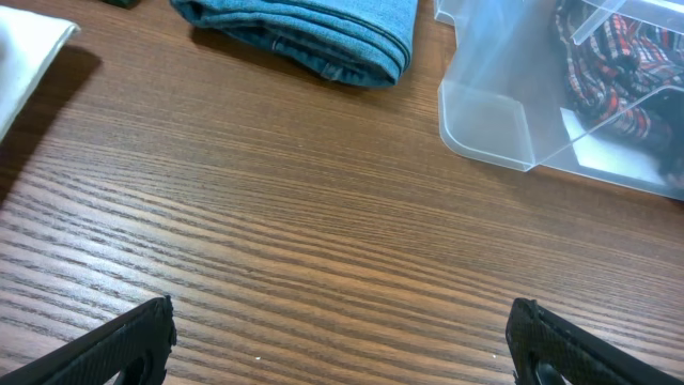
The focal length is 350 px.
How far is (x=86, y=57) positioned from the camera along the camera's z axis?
23.1 cm

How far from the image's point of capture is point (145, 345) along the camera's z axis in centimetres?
8.2

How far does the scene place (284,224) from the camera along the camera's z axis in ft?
0.665

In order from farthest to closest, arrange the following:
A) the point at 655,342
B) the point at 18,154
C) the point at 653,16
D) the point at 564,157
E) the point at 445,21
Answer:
the point at 445,21
the point at 564,157
the point at 655,342
the point at 18,154
the point at 653,16

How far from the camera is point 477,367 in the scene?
0.186m

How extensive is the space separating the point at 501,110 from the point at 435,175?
0.060 m

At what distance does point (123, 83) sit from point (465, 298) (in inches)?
10.09

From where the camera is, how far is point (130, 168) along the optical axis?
198 mm

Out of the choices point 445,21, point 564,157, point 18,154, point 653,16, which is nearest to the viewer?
point 653,16

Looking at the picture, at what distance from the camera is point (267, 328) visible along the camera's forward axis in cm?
17.3

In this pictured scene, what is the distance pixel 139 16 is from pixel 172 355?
24.4 centimetres

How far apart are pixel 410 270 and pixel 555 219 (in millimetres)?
125

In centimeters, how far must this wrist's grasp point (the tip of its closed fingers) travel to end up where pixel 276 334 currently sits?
9.1

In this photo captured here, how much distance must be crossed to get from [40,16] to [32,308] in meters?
0.172

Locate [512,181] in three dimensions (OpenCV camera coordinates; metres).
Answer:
(0.128, -0.009, 0.261)

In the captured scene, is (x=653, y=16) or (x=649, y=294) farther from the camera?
(x=649, y=294)

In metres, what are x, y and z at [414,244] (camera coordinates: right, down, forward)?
(0.044, 0.031, 0.215)

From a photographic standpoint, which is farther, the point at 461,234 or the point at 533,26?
the point at 461,234

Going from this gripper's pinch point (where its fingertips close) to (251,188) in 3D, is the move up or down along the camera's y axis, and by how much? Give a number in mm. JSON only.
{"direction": "up", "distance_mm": 37}

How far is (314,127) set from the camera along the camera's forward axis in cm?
24.4

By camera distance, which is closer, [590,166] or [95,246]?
[95,246]

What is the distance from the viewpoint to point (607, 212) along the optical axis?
0.267 m

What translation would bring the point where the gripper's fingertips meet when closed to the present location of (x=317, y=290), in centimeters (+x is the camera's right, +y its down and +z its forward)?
(-1.3, 1.8, 9.2)

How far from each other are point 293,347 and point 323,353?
0.050 feet

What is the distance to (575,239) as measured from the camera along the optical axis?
0.809 feet

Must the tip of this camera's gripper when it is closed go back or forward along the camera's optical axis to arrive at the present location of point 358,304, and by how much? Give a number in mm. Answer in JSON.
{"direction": "forward", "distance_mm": 94}

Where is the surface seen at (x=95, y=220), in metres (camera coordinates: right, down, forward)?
(-0.129, 0.014, 0.180)
